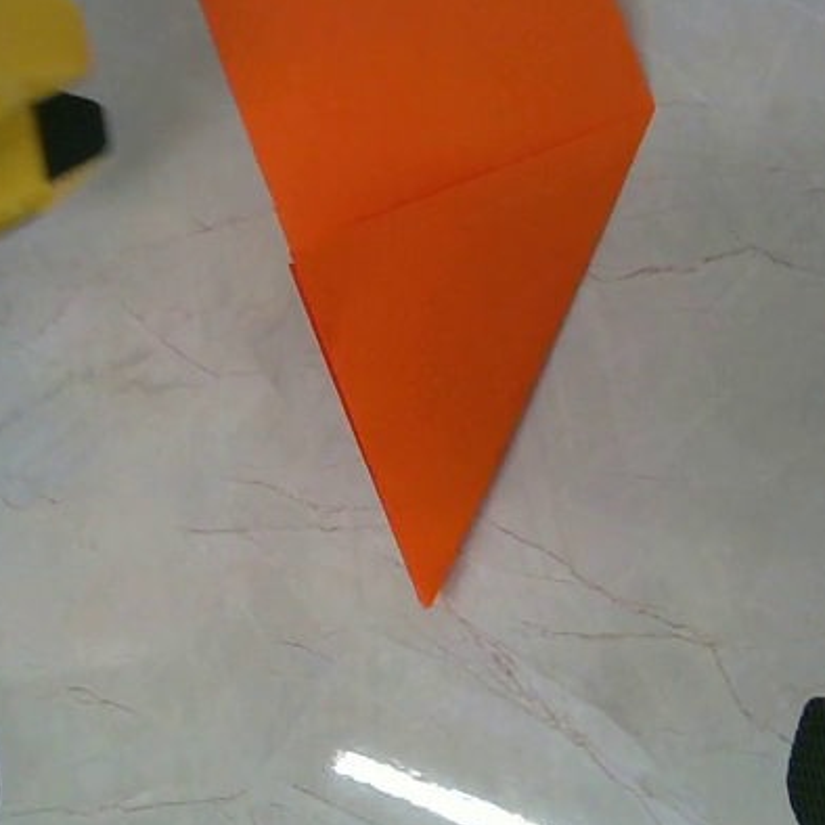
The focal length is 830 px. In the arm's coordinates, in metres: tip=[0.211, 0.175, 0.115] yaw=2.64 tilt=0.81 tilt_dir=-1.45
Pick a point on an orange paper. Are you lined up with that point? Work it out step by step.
Orange paper: at (444, 101)
Going straight down, the gripper lands at: (642, 656)
Gap right in the image ~ -0.031 m
Gap up in the image ~ 0.130 m
Image right, in the arm's axes = (cos(yaw), sin(yaw)) = (cos(2.64), sin(2.64)) = (-0.877, 0.481)
Image up, in the arm's axes = (-sin(yaw), cos(yaw)) = (-0.481, -0.877)
Move = gap right * image right + gap up * image up = -0.031 * (-0.877, 0.481) + 0.130 * (-0.481, -0.877) = (-0.035, -0.129) m
Goal = tip + move = (0.211, 0.175) + (-0.035, -0.129) = (0.176, 0.046) m
Length of the move = sqrt((-0.035)**2 + (-0.129)**2) = 0.134 m
Lined up (within 0.02 m)? 0.134 >= 0.02, so no
